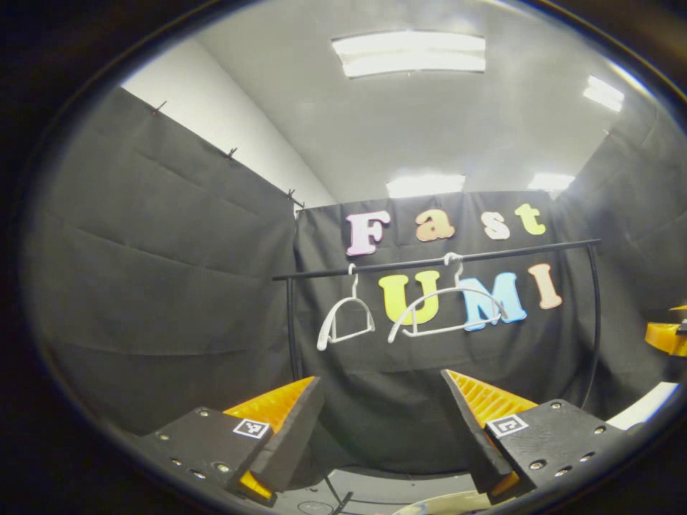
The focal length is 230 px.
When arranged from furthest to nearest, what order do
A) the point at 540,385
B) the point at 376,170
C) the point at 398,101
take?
the point at 376,170 → the point at 398,101 → the point at 540,385

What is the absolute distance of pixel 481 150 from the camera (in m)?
2.18

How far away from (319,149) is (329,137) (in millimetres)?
252

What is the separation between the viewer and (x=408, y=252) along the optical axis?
1308 millimetres

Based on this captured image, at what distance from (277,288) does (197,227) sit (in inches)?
24.52

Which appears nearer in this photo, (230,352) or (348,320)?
(230,352)

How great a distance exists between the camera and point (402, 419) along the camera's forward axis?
846mm

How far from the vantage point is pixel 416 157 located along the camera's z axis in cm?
255.9

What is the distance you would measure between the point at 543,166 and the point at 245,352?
385.5 centimetres

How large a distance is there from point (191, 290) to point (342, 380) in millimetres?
897

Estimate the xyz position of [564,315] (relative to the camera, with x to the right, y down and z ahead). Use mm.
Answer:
(1122, 346, 722)

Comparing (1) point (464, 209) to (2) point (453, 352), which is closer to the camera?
(2) point (453, 352)

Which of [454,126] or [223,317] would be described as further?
[454,126]

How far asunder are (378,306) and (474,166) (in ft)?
8.71

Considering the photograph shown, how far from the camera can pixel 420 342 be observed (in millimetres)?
1025

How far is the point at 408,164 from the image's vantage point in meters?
2.73

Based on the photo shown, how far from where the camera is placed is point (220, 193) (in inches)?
41.28

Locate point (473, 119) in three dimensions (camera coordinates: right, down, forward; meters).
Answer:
(1.328, -1.728, 1.732)

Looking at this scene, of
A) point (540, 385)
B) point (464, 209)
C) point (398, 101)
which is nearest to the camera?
point (540, 385)

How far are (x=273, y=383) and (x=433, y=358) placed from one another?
837 mm

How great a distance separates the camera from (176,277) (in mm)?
733

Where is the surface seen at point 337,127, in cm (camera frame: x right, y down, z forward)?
(-11.7, -162.8, 215.8)

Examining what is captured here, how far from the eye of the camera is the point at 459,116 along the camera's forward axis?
1763mm
